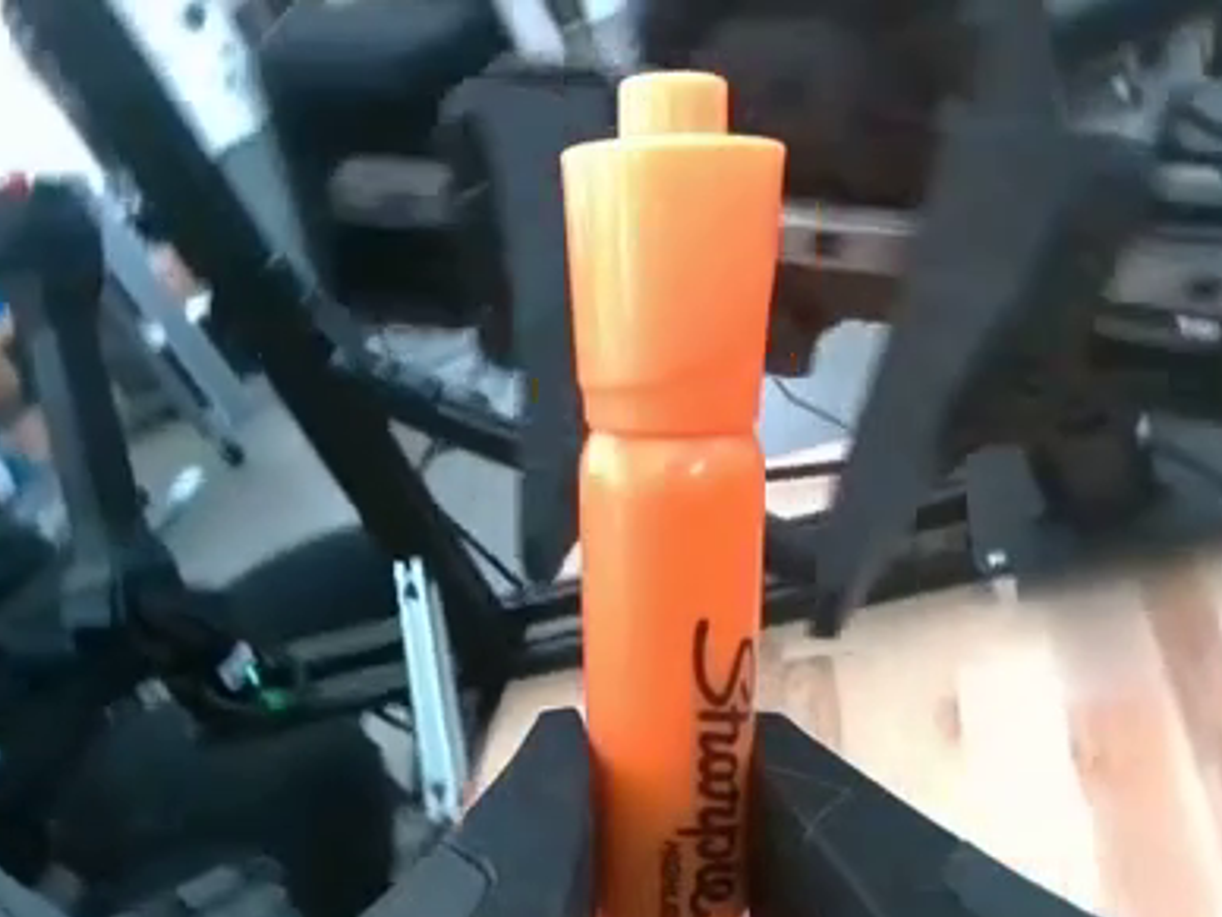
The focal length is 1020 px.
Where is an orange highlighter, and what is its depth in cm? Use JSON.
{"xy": [672, 190], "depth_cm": 7.7}
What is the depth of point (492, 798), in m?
0.084
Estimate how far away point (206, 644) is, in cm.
73.0
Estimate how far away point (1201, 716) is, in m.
0.410
